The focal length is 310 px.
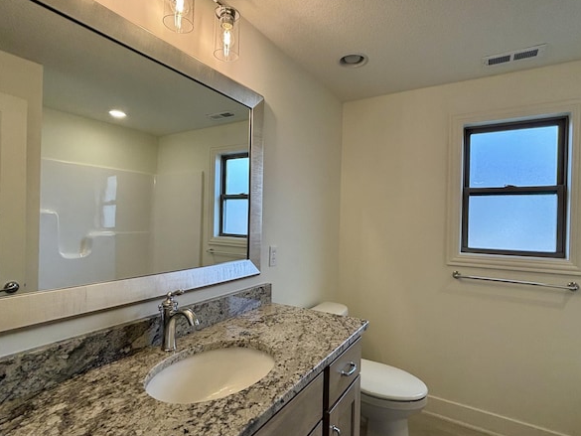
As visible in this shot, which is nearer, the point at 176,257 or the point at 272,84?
the point at 176,257

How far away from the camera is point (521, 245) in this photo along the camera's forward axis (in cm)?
197

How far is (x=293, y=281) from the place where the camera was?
1.93m

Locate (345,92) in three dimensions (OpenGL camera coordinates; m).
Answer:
(0.41, 0.94, -2.33)

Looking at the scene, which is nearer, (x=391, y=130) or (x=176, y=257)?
(x=176, y=257)

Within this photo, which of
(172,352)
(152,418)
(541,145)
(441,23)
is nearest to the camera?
(152,418)

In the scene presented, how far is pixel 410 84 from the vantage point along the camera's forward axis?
2156 millimetres

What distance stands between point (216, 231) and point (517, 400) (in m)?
2.13

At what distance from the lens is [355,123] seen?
2.47 metres

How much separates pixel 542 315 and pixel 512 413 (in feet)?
2.17

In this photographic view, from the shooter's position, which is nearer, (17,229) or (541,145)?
(17,229)

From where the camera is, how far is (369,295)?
2.38 meters

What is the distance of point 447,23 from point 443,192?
1042 mm

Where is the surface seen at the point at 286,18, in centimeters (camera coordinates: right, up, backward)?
(-2, 97, -150)

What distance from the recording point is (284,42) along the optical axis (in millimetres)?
1701

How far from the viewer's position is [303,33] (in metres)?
1.61

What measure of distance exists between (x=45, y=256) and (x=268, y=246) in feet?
3.29

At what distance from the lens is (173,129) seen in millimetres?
1229

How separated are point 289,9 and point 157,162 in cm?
94

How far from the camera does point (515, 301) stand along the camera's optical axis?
191 cm

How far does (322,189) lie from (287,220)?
0.52 metres

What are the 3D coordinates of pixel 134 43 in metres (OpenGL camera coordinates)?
(-0.52, 0.58, -1.04)

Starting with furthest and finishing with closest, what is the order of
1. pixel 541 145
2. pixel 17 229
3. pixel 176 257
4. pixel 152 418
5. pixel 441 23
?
pixel 541 145 → pixel 441 23 → pixel 176 257 → pixel 17 229 → pixel 152 418
